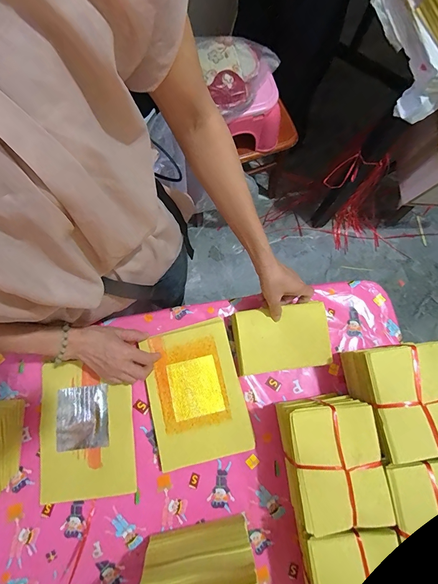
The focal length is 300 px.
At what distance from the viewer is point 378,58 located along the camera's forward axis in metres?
1.28

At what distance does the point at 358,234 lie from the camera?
4.689ft

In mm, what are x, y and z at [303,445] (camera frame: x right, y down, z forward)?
(120, 219, 435)

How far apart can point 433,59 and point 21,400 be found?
107.7 centimetres

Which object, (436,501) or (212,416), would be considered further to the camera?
(212,416)

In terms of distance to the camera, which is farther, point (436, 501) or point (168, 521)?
point (168, 521)

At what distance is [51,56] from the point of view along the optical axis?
183 mm

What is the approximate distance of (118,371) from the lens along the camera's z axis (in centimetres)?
48.4

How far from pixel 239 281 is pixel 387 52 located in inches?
44.52

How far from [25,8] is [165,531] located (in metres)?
0.66

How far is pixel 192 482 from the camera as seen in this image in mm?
534

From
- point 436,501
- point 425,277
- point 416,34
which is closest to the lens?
point 436,501

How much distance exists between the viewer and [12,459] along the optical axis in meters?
0.50

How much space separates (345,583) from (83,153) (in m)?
0.58

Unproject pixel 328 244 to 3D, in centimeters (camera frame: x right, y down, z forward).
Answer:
(51.3, -22.3, 142.8)

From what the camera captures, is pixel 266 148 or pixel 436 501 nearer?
pixel 436 501

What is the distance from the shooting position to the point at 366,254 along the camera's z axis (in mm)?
1414

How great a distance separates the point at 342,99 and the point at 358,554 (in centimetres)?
160.9

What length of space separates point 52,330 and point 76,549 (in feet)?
1.24

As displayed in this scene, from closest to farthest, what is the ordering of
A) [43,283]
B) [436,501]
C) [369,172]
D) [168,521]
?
[43,283], [436,501], [168,521], [369,172]

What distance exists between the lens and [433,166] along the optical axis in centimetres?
100.3

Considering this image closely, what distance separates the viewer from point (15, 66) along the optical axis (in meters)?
0.17

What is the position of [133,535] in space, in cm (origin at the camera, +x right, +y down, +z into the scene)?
(-14.4, 41.1, 51.3)
